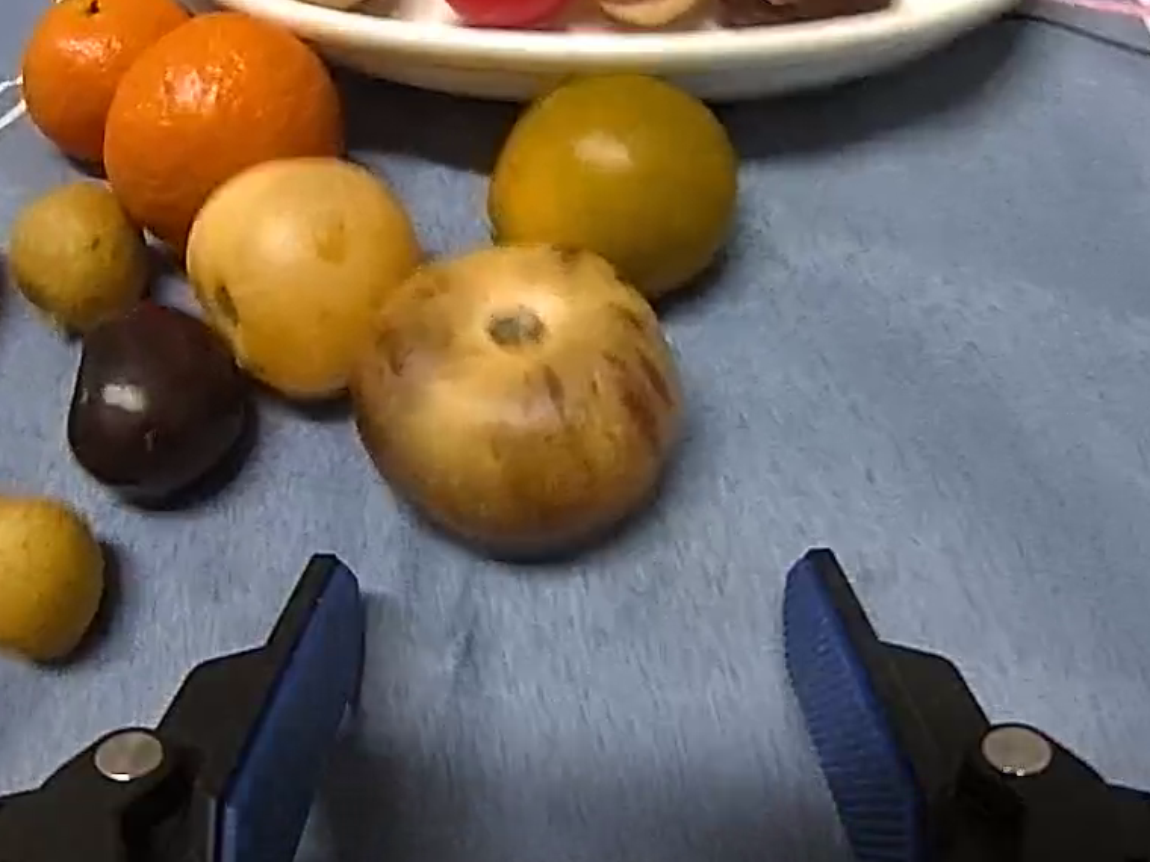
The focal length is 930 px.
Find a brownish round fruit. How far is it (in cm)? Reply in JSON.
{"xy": [516, 392], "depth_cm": 11.7}
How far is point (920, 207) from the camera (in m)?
0.171
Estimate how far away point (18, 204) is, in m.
0.183
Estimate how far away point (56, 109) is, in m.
0.175
